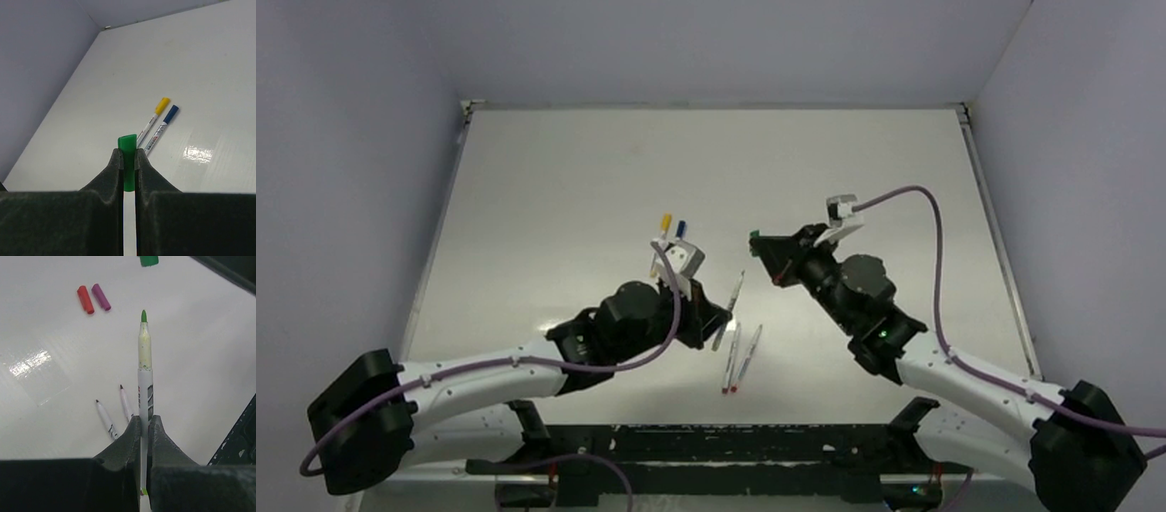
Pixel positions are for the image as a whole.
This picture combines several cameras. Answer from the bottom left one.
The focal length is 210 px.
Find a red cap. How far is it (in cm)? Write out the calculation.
Pixel: (85, 300)
Edges: (80, 286), (90, 314)
Apparent size = √((90 − 80)² + (314 − 286)²) = 30 px
Physical size ≈ 4.4 cm
Depth = focal length × physical size / apparent size = 210 × 4.4 / 30 = 30.8 cm
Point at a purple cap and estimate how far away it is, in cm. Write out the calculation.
Pixel: (101, 297)
Edges: (93, 285), (107, 310)
Apparent size = √((107 − 93)² + (310 − 285)²) = 29 px
Physical size ≈ 4.4 cm
Depth = focal length × physical size / apparent size = 210 × 4.4 / 29 = 31.9 cm
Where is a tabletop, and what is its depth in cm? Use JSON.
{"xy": [209, 361], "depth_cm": 39.5}
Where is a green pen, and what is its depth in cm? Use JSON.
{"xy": [144, 356], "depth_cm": 12.6}
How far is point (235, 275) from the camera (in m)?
0.114
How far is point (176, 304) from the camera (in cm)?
39.9
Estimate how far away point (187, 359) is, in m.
0.368
